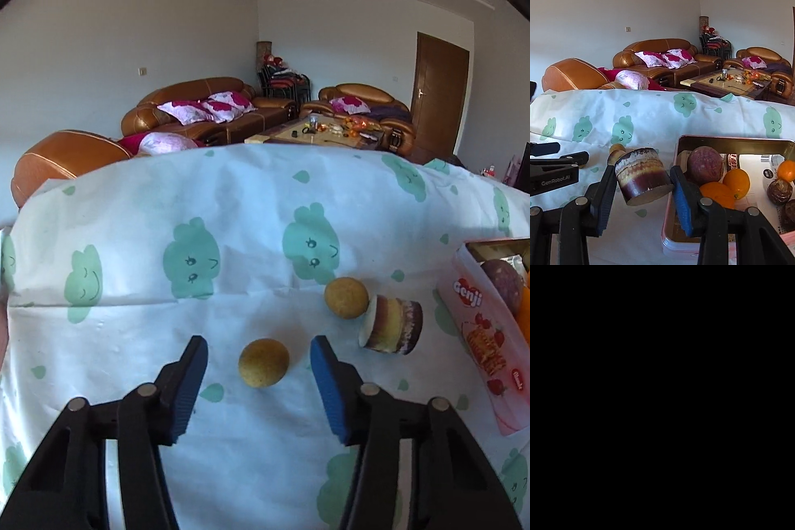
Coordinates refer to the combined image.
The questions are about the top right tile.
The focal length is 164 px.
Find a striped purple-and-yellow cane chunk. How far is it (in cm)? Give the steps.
Location: (643, 175)
Edges: (618, 184), (665, 168)
Span in pixels = sqrt((665 - 618)^2 + (184 - 168)^2) = 50 px
Actual span ≈ 3.2 cm
Depth = focal length * actual span / span in pixels = 164 * 3.2 / 50 = 10.5 cm
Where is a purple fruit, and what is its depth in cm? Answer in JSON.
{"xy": [705, 165], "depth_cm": 17.0}
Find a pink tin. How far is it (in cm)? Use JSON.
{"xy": [741, 140], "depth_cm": 20.3}
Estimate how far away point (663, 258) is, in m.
0.12
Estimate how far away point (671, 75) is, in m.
2.17
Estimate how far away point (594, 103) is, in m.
0.34
